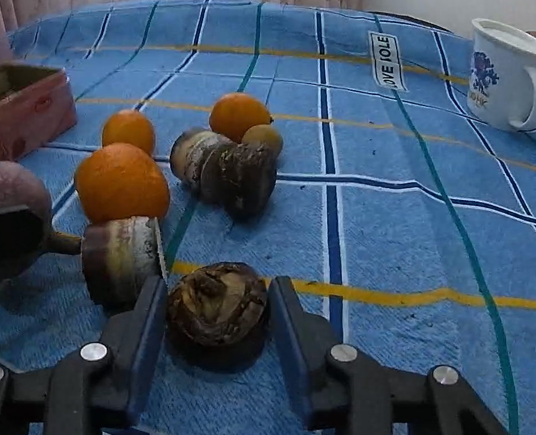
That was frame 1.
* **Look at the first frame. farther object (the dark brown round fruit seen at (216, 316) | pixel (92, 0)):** Pixel (92, 0)
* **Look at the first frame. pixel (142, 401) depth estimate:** 7.2 cm
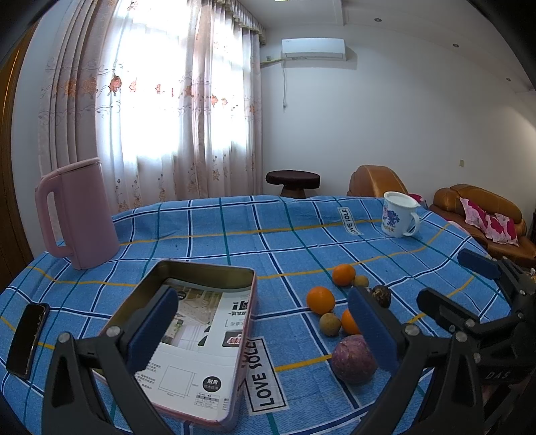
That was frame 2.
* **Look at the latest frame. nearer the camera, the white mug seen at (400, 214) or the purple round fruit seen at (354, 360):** The purple round fruit
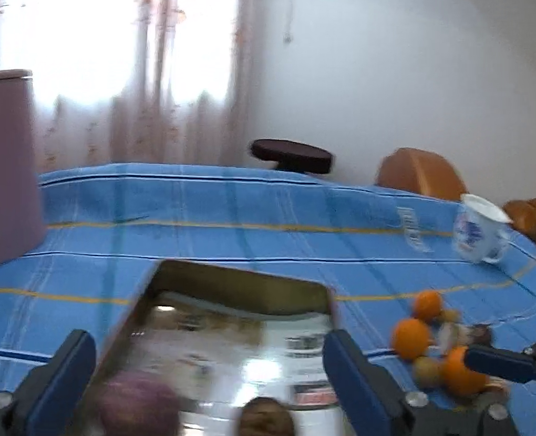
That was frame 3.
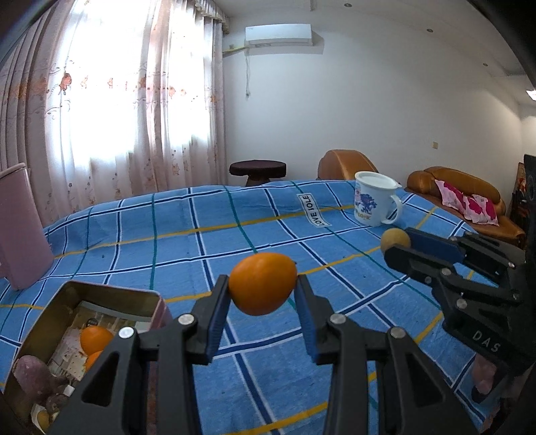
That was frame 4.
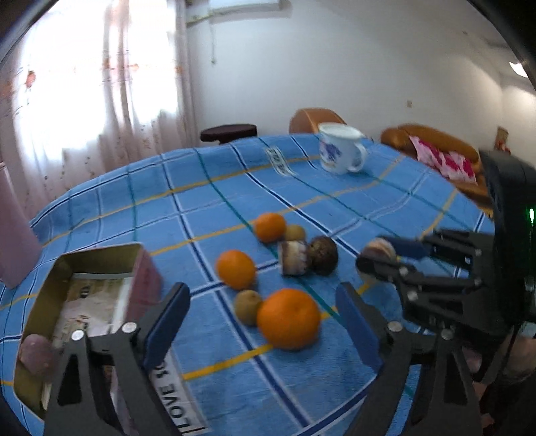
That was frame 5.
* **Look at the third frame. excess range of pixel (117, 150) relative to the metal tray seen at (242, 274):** 104.5 cm
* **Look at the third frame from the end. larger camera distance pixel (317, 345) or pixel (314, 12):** Pixel (314, 12)
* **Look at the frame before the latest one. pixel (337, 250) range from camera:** 30.5 cm
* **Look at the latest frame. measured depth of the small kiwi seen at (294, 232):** 23.1 cm
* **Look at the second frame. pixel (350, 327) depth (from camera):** 19.1 cm
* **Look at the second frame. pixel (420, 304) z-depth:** 10.5 cm
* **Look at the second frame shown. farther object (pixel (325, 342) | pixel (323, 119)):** Pixel (323, 119)
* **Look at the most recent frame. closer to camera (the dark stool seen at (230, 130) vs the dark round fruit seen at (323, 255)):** The dark round fruit
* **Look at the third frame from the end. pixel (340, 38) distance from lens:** 226.5 cm
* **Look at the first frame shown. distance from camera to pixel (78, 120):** 25.4 cm
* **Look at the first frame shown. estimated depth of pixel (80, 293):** 13.3 cm
